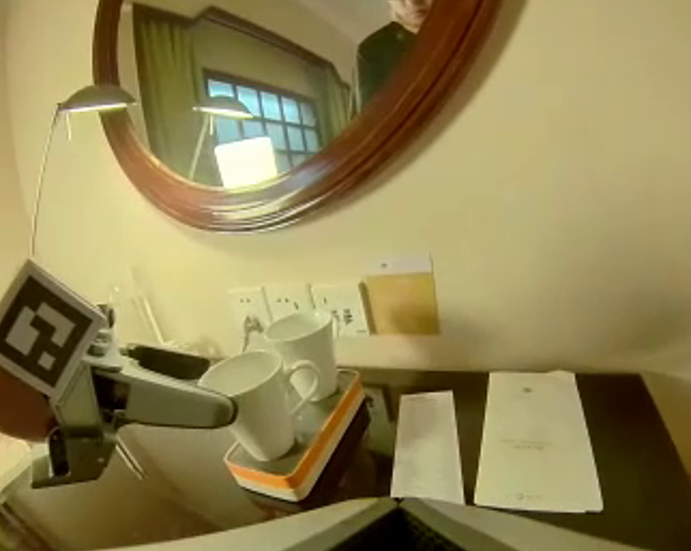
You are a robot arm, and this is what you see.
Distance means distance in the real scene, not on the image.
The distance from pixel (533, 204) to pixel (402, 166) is 17 centimeters.
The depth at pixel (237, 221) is 52 centimeters.
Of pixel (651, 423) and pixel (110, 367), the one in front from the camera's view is pixel (110, 367).
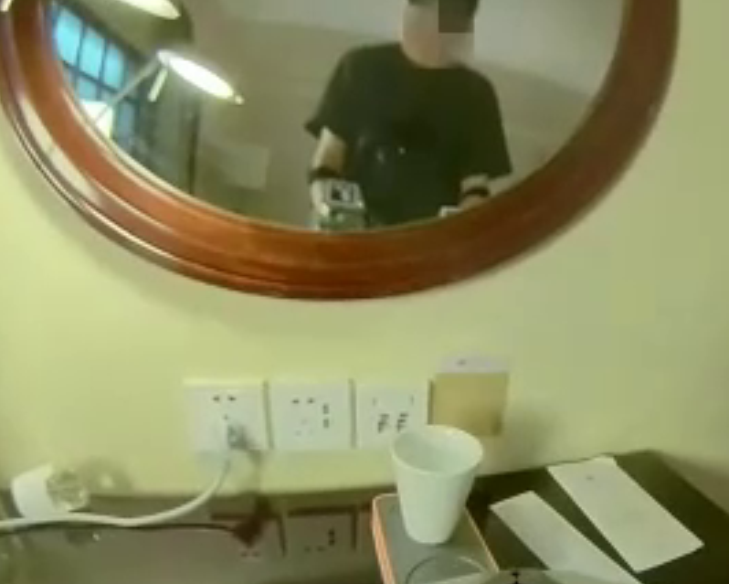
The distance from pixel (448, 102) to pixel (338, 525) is 53 centimeters.
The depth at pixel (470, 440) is 37 centimeters.
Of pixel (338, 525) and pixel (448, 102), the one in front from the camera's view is pixel (448, 102).
